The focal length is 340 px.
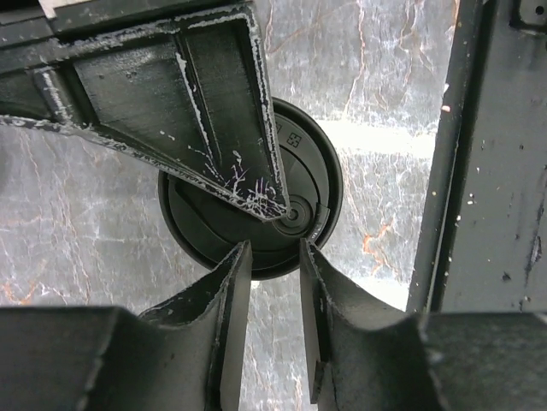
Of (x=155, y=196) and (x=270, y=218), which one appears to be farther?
(x=155, y=196)

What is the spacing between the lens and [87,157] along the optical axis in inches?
9.95

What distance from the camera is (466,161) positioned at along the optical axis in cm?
25.4

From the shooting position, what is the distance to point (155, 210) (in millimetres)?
255

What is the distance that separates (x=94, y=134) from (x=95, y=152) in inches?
6.76

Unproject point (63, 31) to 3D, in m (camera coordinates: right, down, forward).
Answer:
(-0.050, -0.041, 0.078)

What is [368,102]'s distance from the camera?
0.820ft

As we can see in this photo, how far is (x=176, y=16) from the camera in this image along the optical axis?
0.288ft

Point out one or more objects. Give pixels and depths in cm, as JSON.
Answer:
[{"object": "black lid", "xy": [312, 163], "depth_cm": 15.6}]

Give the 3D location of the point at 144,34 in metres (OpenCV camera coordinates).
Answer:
(-0.035, -0.045, 0.088)

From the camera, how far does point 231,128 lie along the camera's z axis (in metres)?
0.116

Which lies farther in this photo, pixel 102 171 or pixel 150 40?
pixel 102 171

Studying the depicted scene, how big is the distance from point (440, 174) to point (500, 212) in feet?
0.176

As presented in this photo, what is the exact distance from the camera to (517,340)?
3.2 cm

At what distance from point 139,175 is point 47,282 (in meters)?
0.112

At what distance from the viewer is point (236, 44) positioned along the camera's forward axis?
0.101m

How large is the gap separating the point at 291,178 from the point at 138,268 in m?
0.165

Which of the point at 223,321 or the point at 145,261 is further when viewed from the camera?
the point at 145,261
